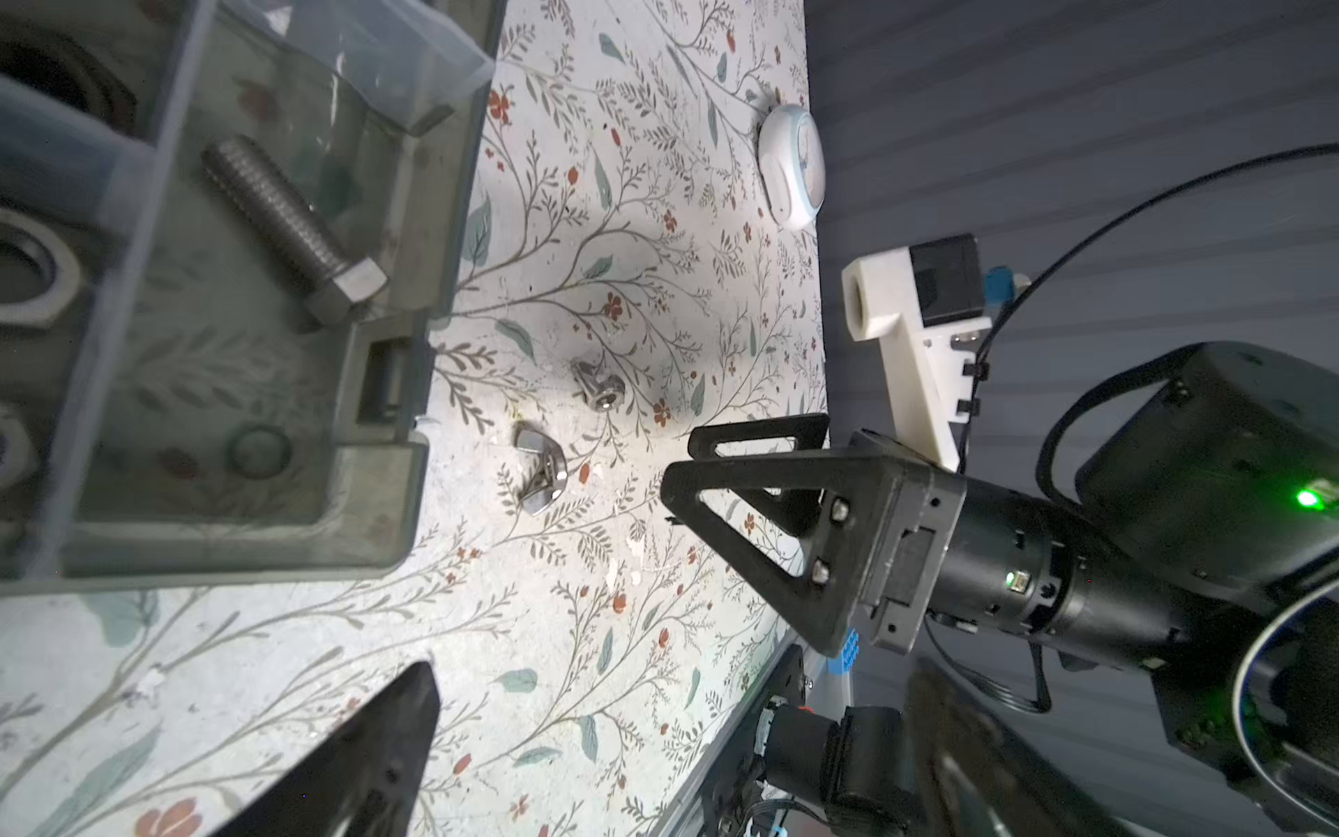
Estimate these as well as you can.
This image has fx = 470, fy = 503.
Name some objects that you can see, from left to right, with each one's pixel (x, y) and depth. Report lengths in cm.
1. silver hex bolt: [335, 282], 14.0 cm
2. white oval plastic device: [791, 164], 44.0 cm

